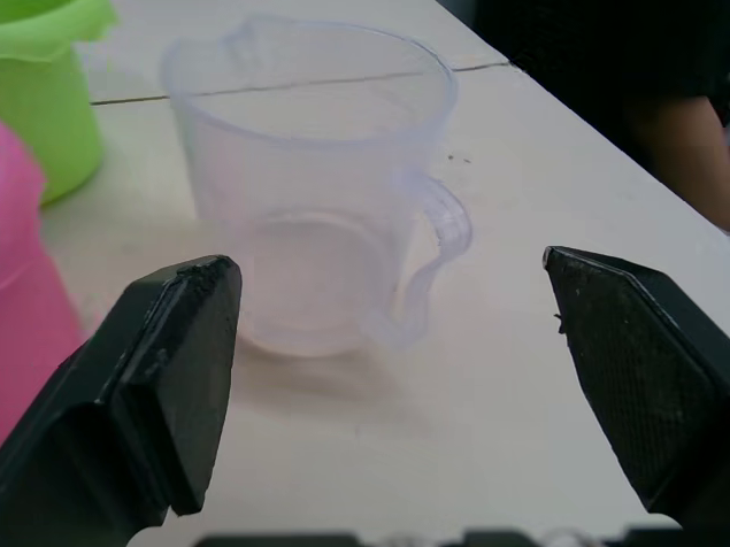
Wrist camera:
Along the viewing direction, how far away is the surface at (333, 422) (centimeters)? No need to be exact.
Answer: about 15cm
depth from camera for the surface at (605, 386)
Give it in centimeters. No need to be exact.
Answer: about 8cm
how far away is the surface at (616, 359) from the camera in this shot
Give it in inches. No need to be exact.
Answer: about 3in
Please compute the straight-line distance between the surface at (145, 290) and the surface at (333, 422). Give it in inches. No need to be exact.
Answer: about 4in
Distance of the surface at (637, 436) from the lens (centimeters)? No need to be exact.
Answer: about 7cm
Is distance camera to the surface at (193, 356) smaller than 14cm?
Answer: yes
